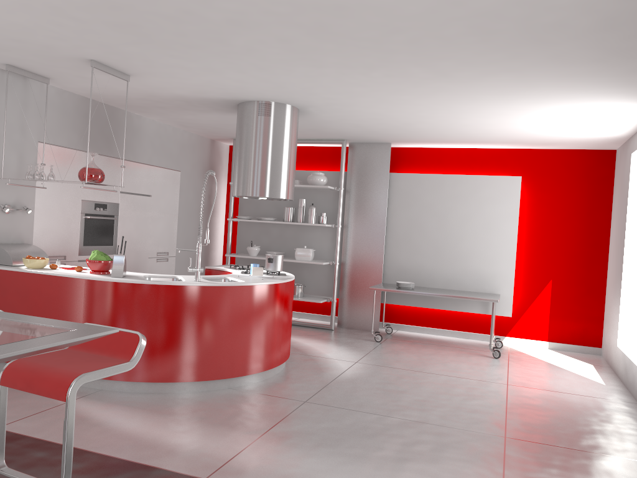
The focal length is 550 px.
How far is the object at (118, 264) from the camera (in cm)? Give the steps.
Edges: (118, 254), (118, 277)
Actual span ≈ 18.4 cm
Span in the image = 277 − 254 = 23 px
Depth = focal length × actual span ÷ span in the image = 550 × 18.4 ÷ 23 = 440.0 cm
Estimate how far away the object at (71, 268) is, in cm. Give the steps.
Edges: (59, 268), (85, 268)
Actual span ≈ 23.8 cm
Span in the image = 85 − 59 = 26 px
Depth = focal length × actual span ÷ span in the image = 550 × 23.8 ÷ 26 = 503.5 cm
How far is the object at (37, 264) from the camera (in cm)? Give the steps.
Edges: (22, 260), (49, 260)
Actual span ≈ 22.7 cm
Span in the image = 49 − 22 = 27 px
Depth = focal length × actual span ÷ span in the image = 550 × 22.7 ÷ 27 = 462.4 cm
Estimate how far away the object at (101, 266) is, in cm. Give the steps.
Edges: (86, 263), (112, 264)
Actual span ≈ 21.8 cm
Span in the image = √((112 − 86)² + (264 − 263)²) = 26 px
Depth = focal length × actual span ÷ span in the image = 550 × 21.8 ÷ 26 = 461.2 cm
